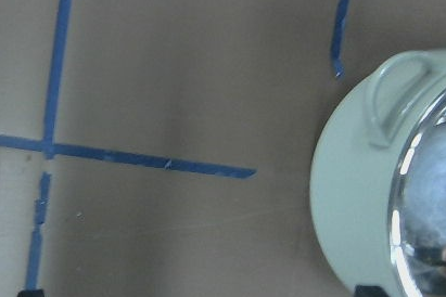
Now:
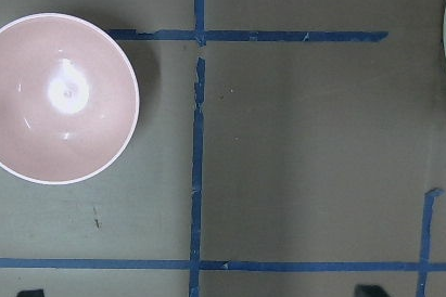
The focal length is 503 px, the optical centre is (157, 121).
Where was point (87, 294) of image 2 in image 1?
out of view
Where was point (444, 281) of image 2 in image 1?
out of view
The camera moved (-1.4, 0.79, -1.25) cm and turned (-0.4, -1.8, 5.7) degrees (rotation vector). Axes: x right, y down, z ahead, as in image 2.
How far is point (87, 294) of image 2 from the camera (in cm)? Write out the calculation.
In image 1: out of view, so can't triangulate
Depth ~ 53.2 cm
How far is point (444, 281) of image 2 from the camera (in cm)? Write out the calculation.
In image 1: out of view, so can't triangulate
Depth ~ 52.8 cm
